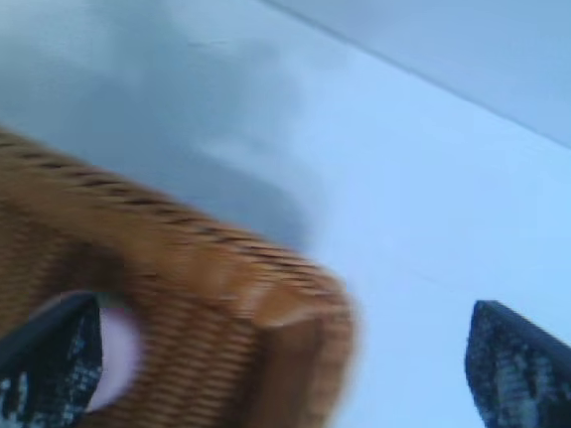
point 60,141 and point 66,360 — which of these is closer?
point 66,360

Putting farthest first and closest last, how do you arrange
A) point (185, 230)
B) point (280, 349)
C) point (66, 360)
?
point (280, 349) > point (185, 230) > point (66, 360)

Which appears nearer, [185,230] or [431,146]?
[185,230]

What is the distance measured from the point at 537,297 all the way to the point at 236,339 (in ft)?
0.59

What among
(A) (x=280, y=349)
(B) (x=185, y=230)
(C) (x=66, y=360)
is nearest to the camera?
(C) (x=66, y=360)

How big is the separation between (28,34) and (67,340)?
0.29 meters

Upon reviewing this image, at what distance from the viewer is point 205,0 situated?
0.33 meters

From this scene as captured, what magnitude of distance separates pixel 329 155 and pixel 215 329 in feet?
0.41

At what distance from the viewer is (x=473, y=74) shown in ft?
0.98

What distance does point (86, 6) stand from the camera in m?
0.33

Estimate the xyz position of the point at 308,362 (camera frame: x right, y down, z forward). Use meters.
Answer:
(0.011, 0.070, 0.242)

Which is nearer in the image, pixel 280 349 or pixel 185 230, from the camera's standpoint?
pixel 185 230

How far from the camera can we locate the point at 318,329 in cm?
23.7

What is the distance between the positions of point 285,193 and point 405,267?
0.09 metres

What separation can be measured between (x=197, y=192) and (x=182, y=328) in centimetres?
8.1

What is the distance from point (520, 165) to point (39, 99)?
0.30 meters

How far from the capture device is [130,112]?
1.045 ft

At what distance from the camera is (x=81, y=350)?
110 mm

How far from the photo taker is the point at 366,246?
0.31 metres

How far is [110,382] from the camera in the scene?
28.3 centimetres

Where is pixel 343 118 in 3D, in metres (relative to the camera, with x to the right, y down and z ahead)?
(0.037, -0.061, 0.321)

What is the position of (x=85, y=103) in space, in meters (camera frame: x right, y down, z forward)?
(-0.124, -0.069, 0.318)

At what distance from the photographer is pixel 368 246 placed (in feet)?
1.01
